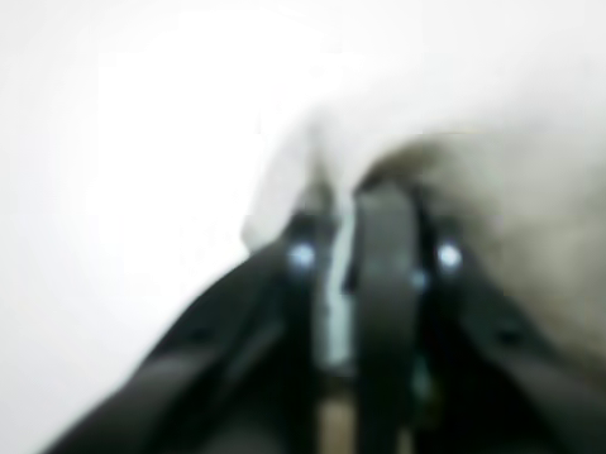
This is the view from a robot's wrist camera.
> So which is further, the spot at pixel 38,410 or the spot at pixel 352,37?
Depth comparison of the spot at pixel 38,410 and the spot at pixel 352,37: the farther is the spot at pixel 352,37.
> Say the depth of the spot at pixel 68,268.
In this image, the depth of the spot at pixel 68,268 is roughly 20 cm.
> What's the range from the camera to the spot at pixel 37,90?
The range from the camera to the spot at pixel 37,90 is 23 cm.
> What depth would a depth sensor at the camera report for the spot at pixel 569,13?
Measured from the camera, the spot at pixel 569,13 is 26 cm away.
> What's the spatial distance between the spot at pixel 352,37 and the spot at pixel 68,268?
As the crow flies, the spot at pixel 352,37 to the spot at pixel 68,268 is 12 cm.
> At what distance from the camera does the spot at pixel 364,82 appear?
The spot at pixel 364,82 appears at a camera distance of 24 cm.
